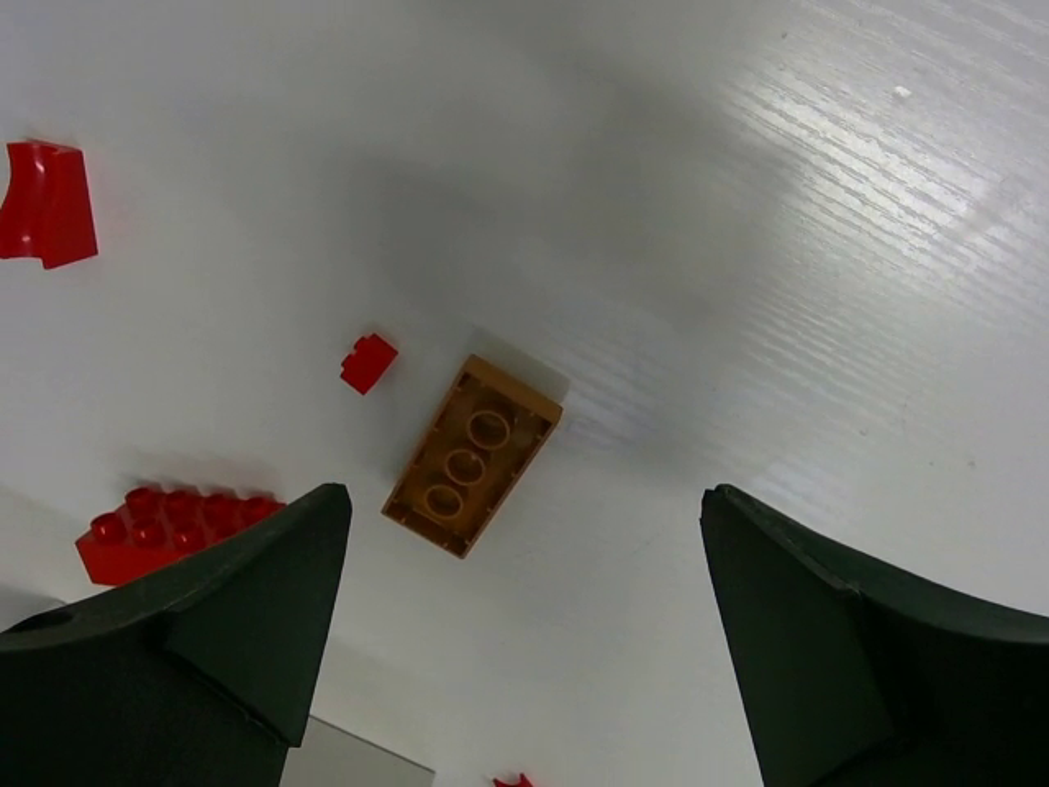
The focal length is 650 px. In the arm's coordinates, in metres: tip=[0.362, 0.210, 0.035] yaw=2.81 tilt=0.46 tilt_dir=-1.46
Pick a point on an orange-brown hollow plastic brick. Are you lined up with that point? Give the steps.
Orange-brown hollow plastic brick: at (494, 422)
Where the gripper would land: (555, 413)
Offset right in the picture ≈ -0.019 m
Offset up in the picture ≈ -0.006 m
Picture right, in the arm's axes = (cos(yaw), sin(yaw)) = (cos(2.81), sin(2.81)) = (-0.946, 0.326)
Picture up, in the arm's axes = (-sin(yaw), cos(yaw)) = (-0.326, -0.946)
Move = offset right × picture right + offset up × picture up = -0.019 × (-0.946, 0.326) + (-0.006) × (-0.326, -0.946) = (0.020, -0.001) m
Target = tip + move = (0.362, 0.210) + (0.020, -0.001) = (0.382, 0.209) m
Length of the move = √(0.020² + (-0.001)²) = 0.02002 m
Lined up (within 0.02 m)? 0.02002 ≥ 0.02, so no
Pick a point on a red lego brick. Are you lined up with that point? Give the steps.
Red lego brick: at (45, 213)
Where the gripper would land: (555, 413)
Offset right in the picture ≈ -0.150 m
Offset up in the picture ≈ 0.053 m
Picture right, in the arm's axes = (cos(yaw), sin(yaw)) = (cos(2.81), sin(2.81)) = (-0.946, 0.326)
Picture up, in the arm's axes = (-sin(yaw), cos(yaw)) = (-0.326, -0.946)
Move = offset right × picture right + offset up × picture up = -0.150 × (-0.946, 0.326) + 0.053 × (-0.326, -0.946) = (0.125, -0.099) m
Target = tip + move = (0.362, 0.210) + (0.125, -0.099) = (0.487, 0.111) m
Length of the move = √(0.125² + (-0.099)²) = 0.159 m
Lined up (within 0.02 m)? 0.159 ≥ 0.02, so no
